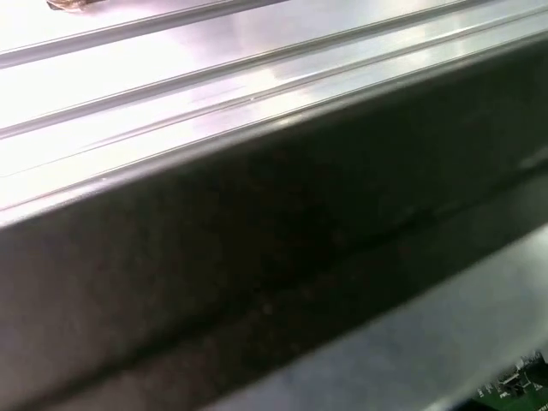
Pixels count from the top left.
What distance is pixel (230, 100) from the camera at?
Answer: 194 millimetres
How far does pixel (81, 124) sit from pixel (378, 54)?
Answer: 181 millimetres
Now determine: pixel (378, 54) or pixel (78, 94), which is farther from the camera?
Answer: pixel (378, 54)
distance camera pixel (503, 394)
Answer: 183 millimetres
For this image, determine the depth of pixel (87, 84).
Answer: 179 millimetres
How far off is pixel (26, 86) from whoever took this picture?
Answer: 173 millimetres
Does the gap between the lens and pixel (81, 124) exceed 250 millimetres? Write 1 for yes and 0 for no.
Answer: 0
